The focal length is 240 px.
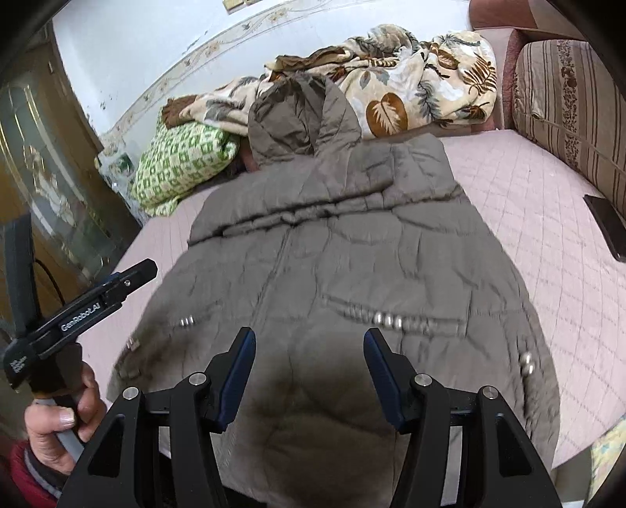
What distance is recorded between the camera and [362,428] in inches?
5.50

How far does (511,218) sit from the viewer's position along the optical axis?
0.242 m

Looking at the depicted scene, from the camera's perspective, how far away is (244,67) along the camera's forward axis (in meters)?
0.672

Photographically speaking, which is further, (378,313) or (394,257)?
(394,257)

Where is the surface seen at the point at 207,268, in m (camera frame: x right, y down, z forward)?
(-0.160, -0.001, 0.357)

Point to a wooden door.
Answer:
(47, 187)

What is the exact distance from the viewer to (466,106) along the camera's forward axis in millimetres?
404

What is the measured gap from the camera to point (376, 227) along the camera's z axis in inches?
11.30

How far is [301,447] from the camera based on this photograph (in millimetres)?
140

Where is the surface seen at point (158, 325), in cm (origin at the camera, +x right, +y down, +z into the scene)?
(-22.9, 8.5, 30.8)

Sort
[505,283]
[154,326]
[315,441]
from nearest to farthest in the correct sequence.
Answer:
[315,441]
[505,283]
[154,326]

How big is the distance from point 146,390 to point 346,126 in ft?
1.997

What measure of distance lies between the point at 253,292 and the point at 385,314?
0.155 m

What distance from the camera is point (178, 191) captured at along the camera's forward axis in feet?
2.387

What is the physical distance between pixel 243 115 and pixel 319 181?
0.416m

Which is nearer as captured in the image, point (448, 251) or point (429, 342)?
point (429, 342)

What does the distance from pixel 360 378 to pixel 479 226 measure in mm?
207

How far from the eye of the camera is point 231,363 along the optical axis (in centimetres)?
8.5
